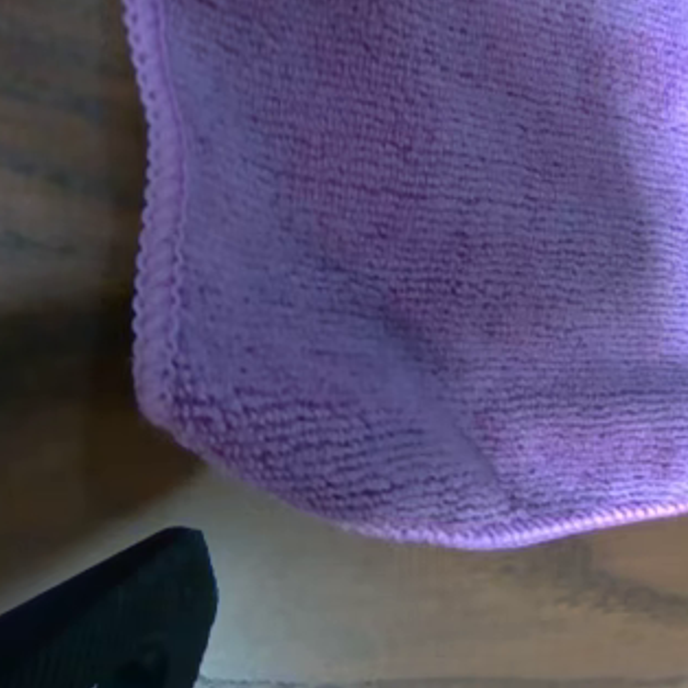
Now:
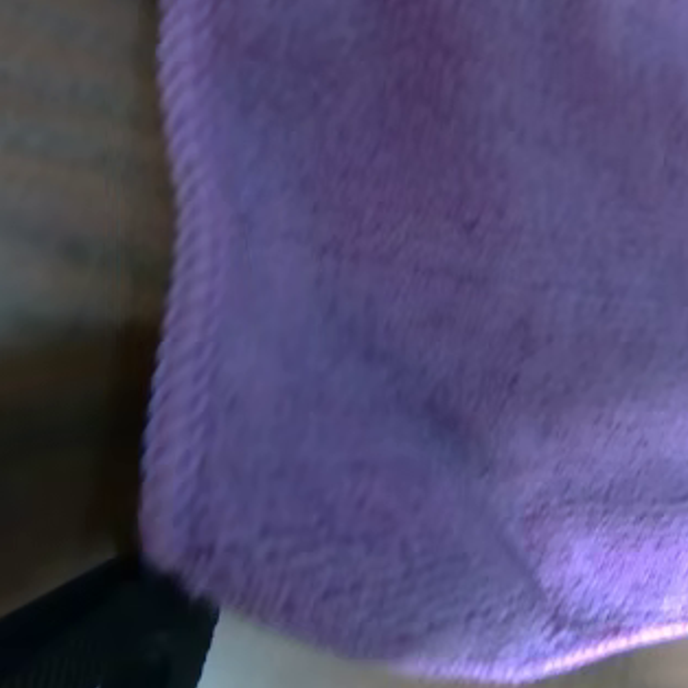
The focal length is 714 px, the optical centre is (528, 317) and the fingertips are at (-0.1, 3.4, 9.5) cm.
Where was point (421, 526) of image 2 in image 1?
[379, 404]
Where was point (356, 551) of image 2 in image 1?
[321, 414]
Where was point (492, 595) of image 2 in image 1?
[448, 465]
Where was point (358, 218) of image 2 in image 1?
[306, 145]
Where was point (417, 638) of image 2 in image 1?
[381, 493]
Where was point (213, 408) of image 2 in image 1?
[188, 287]
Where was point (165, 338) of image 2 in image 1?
[144, 228]
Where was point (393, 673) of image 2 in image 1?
[365, 539]
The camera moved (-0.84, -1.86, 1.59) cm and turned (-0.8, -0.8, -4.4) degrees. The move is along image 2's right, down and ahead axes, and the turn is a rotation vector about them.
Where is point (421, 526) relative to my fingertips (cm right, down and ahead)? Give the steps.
In image 1: (379, 404)
Lens distortion: small
Corrected for the turn = (379, 404) rotated by (0.8, 0.8, 4.4) degrees = (384, 382)
Parallax in y = 382 - 526 = -144 px
Pixels from centre = 382 - 317 = 65 px
Depth = (focal length * move down - pixels from centre * move ahead) / parallax = (714 * (-1.86) - 65 * 1.59) / (-144) = (-1328.04 - 103.35) / (-144) = -1431.39 / (-144) = 9.9 cm
Right of the camera = (x - centre x) * depth / focal length = (421 - 528) * 9.9 / 714 = -1.5 cm
Down from the camera = (y - centre y) * depth / focal length = (526 - 317) * 9.9 / 714 = 2.9 cm
Offset = (right, down, depth) - fingertips = (-1.5, 2.9, 9.9) - (-0.1, 3.4, 9.5) = (-1.4, -0.5, 0.4) cm
Would the fingertips close on that exact spot? maybe
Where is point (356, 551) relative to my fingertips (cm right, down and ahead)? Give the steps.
In image 1: (321, 414)
Lens distortion: small
Corrected for the turn = (321, 414) rotated by (0.8, 0.8, 4.4) degrees = (326, 388)
Parallax in y = 388 - 551 = -163 px
Pixels from centre = 388 - 317 = 71 px
Depth = (focal length * move down - pixels from centre * move ahead) / parallax = (714 * (-1.86) - 71 * 1.59) / (-163) = (-1328.04 - 112.89) / (-163) = -1440.93 / (-163) = 8.8 cm
Right of the camera = (x - centre x) * depth / focal length = (356 - 528) * 8.8 / 714 = -2.1 cm
Down from the camera = (y - centre y) * depth / focal length = (551 - 317) * 8.8 / 714 = 2.9 cm
Offset = (right, down, depth) - fingertips = (-2.1, 2.9, 8.8) - (-0.1, 3.4, 9.5) = (-2.0, -0.5, -0.7) cm
Would the fingertips close on that exact spot? maybe
